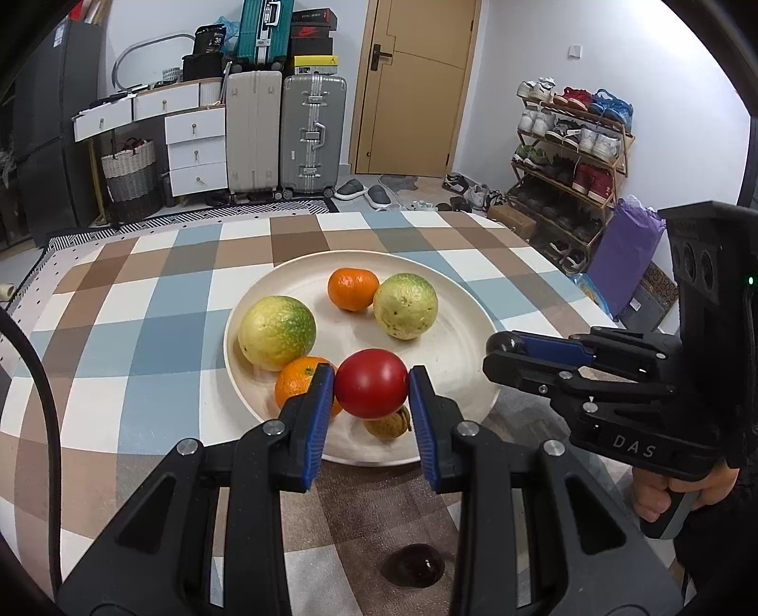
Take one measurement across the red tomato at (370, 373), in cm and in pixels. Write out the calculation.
Actual span ≈ 3.1 cm
Edges: (370, 348), (370, 420)
Span in the image = 420 − 348 = 72 px
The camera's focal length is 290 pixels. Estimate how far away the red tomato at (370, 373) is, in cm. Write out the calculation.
Distance = focal length × actual span / span in the image = 290 × 3.1 / 72 = 12.5 cm
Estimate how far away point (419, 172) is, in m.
2.94
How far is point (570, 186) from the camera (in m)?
1.35
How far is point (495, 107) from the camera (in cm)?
217.2
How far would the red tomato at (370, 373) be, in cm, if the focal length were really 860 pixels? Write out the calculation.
Distance = focal length × actual span / span in the image = 860 × 3.1 / 72 = 37.0 cm
